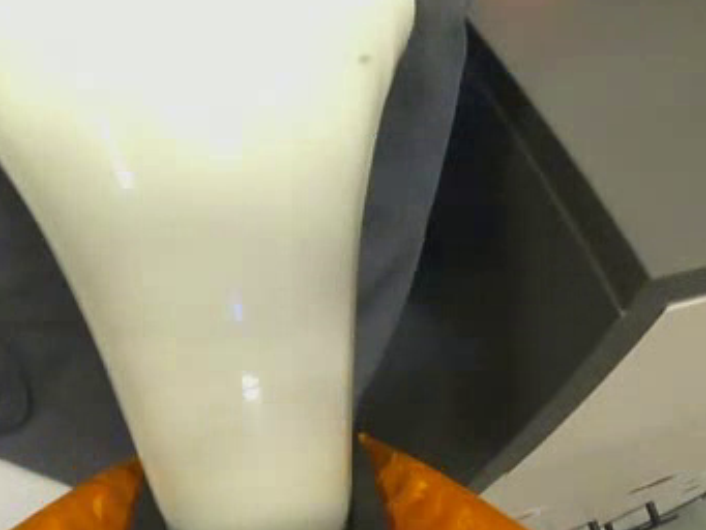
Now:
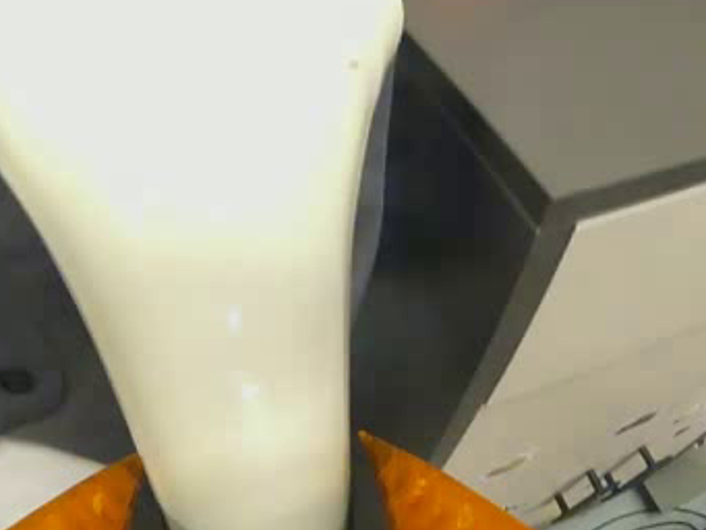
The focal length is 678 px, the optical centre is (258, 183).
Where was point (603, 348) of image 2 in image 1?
[641, 422]
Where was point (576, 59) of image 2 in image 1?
[675, 92]
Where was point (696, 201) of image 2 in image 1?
out of view
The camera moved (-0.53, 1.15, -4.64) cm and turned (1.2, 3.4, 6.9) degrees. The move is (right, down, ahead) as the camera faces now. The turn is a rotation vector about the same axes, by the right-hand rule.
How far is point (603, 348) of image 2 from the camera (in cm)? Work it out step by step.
Match in image 1: (641, 422)
Lens distortion: too large to triangulate
Estimated depth ≈ 31.2 cm
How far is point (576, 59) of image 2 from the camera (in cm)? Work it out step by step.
Match in image 1: (675, 92)
Lens distortion: too large to triangulate
Estimated depth ≈ 26.1 cm
